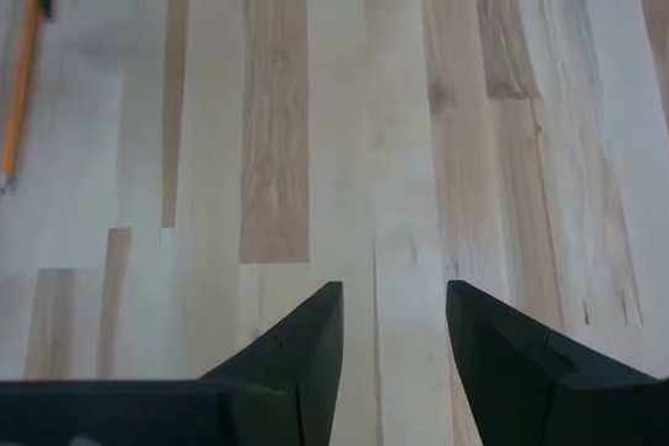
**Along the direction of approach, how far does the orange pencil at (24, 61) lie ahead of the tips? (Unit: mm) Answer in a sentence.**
Only counting the approach direction, the orange pencil at (24, 61) is forward of the fingertip plane by 216 millimeters.

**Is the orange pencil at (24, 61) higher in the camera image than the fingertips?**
Yes.

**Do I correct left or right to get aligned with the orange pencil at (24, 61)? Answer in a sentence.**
The orange pencil at (24, 61) is positioned to the gripper's left.

